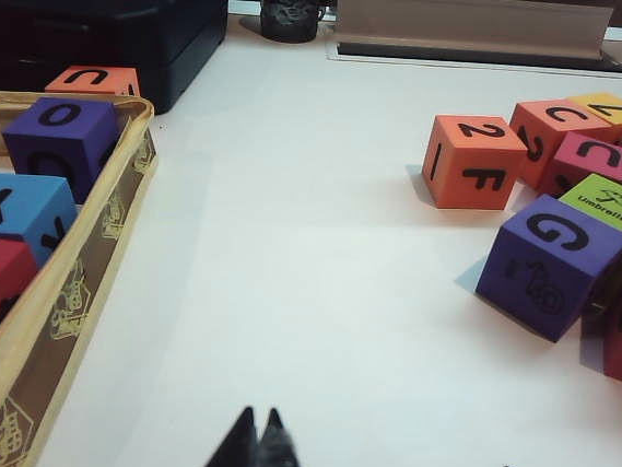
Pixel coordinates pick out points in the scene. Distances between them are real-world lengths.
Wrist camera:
[INFO] range the point at [377, 165] to the point at [239, 362]: 218 millimeters
[INFO] range the point at [36, 362] to the point at [464, 439]: 185 millimeters
[INFO] range the point at [201, 340] to the point at [155, 50]: 268 millimeters
[INFO] the point at [464, 439] distance from viewpoint: 222 millimeters
[INFO] further back: the point at [504, 171] or the point at [201, 340]: the point at [504, 171]
[INFO] closer to camera (the point at [36, 362] vs the point at [377, 165]): the point at [36, 362]
